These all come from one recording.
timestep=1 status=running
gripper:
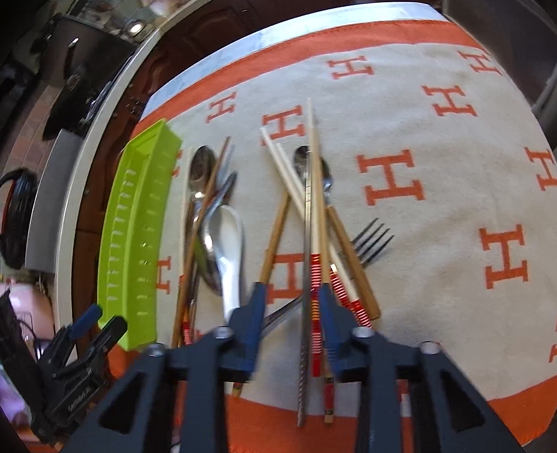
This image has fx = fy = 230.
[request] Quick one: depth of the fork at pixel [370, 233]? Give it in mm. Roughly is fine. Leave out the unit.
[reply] 154
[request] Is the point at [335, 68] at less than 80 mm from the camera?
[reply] No
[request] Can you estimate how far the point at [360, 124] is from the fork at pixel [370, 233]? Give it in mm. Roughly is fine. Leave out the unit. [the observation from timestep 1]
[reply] 100
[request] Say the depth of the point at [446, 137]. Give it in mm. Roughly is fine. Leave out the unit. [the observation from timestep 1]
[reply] 139
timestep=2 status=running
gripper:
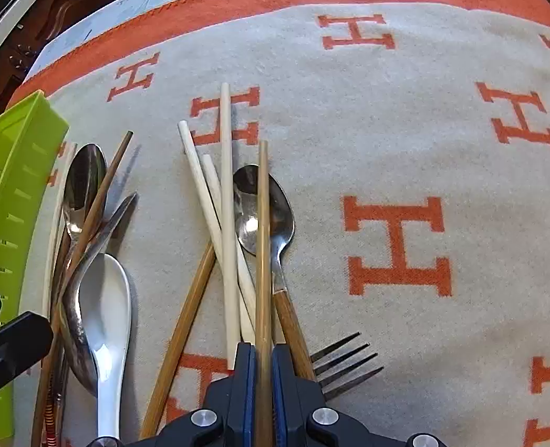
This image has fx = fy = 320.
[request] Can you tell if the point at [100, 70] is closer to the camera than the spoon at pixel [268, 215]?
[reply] No
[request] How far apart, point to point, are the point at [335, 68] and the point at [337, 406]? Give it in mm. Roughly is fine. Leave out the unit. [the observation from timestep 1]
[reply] 331
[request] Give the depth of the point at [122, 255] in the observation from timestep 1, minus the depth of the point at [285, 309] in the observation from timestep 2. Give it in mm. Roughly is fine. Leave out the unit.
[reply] 166
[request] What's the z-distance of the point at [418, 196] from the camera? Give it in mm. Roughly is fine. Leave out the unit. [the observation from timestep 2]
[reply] 137
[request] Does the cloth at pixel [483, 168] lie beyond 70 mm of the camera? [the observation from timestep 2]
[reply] Yes
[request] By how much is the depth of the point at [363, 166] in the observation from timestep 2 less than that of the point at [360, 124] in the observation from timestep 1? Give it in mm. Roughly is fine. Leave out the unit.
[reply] 28
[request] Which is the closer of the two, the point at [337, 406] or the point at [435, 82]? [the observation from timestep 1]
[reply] point at [337, 406]
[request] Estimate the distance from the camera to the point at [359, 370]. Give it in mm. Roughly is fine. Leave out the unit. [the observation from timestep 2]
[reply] 119
